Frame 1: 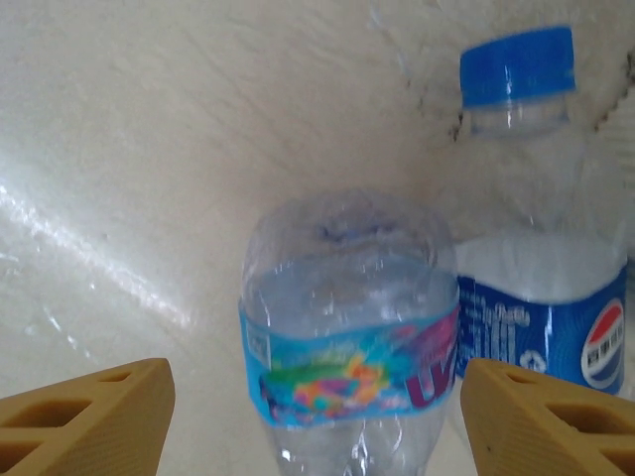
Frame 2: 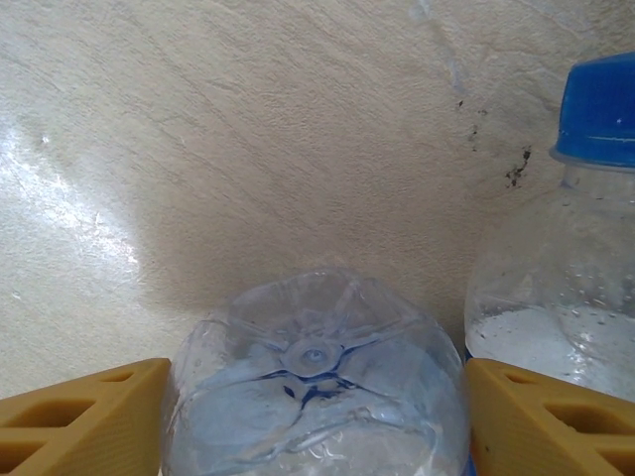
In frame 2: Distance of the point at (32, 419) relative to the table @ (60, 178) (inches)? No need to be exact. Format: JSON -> {"answer_in": 2}
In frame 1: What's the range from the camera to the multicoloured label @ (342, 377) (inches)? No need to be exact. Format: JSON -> {"answer_in": 5}
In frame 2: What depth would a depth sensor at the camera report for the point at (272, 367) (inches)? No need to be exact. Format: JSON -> {"answer_in": 3}
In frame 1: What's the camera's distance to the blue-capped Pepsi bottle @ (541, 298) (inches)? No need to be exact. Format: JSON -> {"answer_in": 4}
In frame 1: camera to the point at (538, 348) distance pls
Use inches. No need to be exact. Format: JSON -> {"answer_in": 4}
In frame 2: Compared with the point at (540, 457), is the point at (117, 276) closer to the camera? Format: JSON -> {"answer": false}
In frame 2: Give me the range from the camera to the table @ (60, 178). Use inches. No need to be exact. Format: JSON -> {"answer_in": 4}
